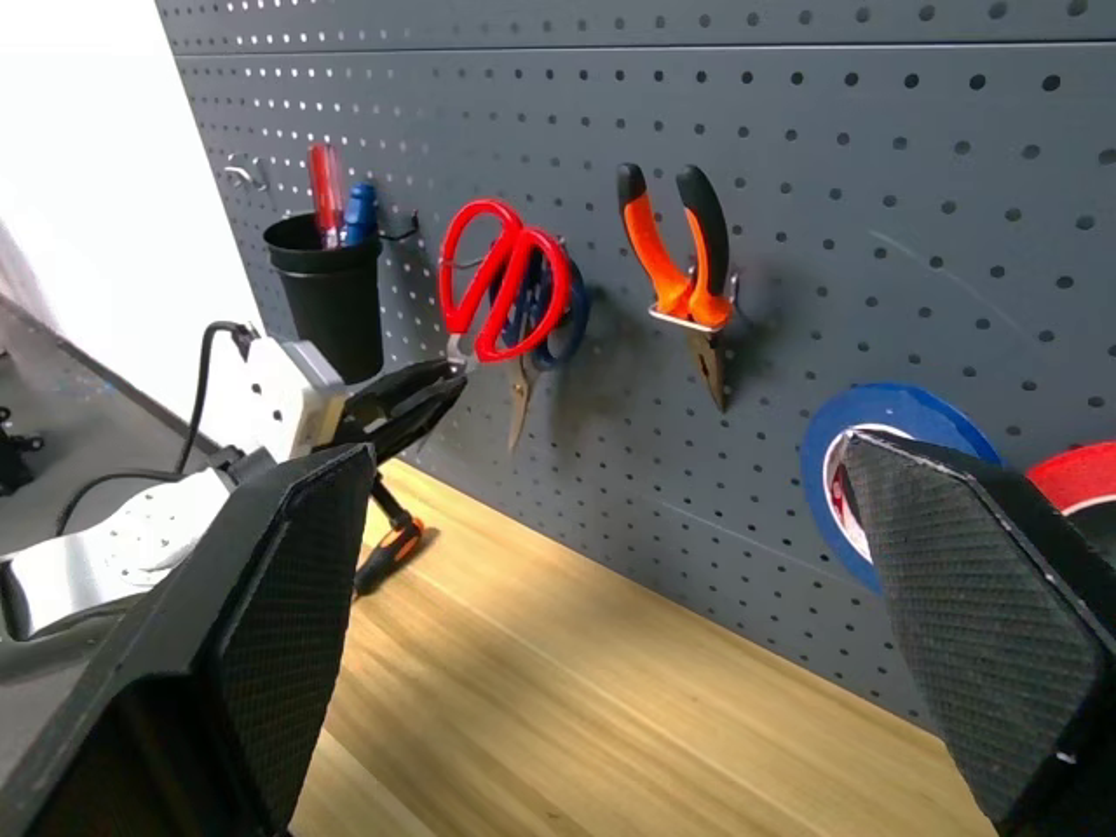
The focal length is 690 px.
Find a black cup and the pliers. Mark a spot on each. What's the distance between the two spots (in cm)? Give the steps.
Black cup: at (346, 339), depth ≈ 51.8 cm
Pliers: at (691, 304), depth ≈ 34.0 cm
Difference across the image ≈ 22.3 cm
Depth difference = 51.8 - 34.0 = 17.8 cm
Total distance = √(difference across the image² + depth difference²) = √(22.3² + 17.8²) = 28.5 cm
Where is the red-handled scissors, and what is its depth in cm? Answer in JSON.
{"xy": [506, 265], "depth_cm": 40.2}
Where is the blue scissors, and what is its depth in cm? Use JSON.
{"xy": [536, 288], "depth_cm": 42.5}
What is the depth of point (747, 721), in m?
0.449
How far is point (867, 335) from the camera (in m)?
0.344
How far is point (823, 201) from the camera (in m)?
0.328
